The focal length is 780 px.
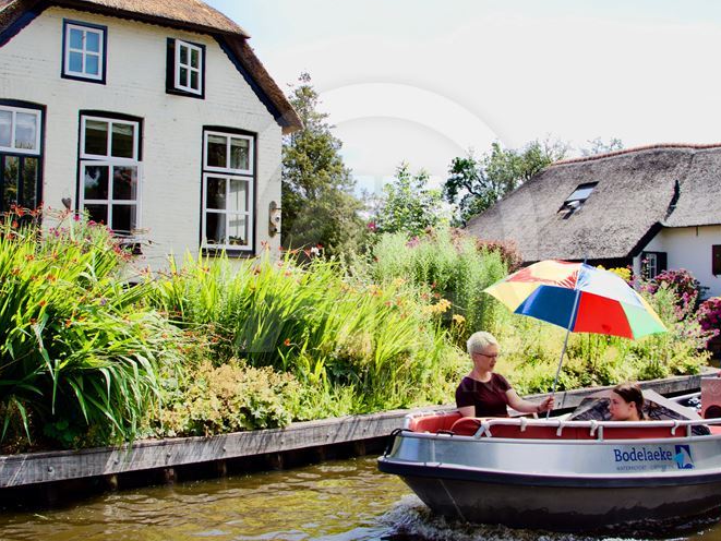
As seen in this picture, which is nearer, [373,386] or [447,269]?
[373,386]

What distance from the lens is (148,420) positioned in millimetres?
8181

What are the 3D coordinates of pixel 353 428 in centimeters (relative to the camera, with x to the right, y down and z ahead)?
(-8, 192, 958)

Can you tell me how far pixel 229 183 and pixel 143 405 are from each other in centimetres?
1204

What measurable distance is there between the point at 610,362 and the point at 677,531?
675cm

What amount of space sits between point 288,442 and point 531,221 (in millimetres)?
29283

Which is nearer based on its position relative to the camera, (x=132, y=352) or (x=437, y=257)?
(x=132, y=352)

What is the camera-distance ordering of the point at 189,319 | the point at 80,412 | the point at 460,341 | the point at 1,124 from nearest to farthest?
the point at 80,412 → the point at 189,319 → the point at 460,341 → the point at 1,124

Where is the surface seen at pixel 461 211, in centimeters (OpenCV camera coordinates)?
(732, -429, 5581)

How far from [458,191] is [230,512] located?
166ft

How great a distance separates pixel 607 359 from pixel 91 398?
9.11 metres

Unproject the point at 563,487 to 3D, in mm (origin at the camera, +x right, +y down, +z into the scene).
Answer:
(1648, 1754, 6346)

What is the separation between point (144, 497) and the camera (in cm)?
774

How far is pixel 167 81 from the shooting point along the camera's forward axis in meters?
18.2

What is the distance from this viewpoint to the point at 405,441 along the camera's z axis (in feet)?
21.9

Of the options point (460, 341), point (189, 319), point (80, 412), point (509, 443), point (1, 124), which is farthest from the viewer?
point (1, 124)

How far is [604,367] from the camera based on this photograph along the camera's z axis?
13.2 meters

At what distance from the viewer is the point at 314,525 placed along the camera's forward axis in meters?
7.05

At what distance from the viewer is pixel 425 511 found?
7.13m

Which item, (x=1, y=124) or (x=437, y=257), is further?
(x=1, y=124)

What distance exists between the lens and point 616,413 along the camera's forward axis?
728cm

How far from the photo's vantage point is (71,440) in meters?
7.52

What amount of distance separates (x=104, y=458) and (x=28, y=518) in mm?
839
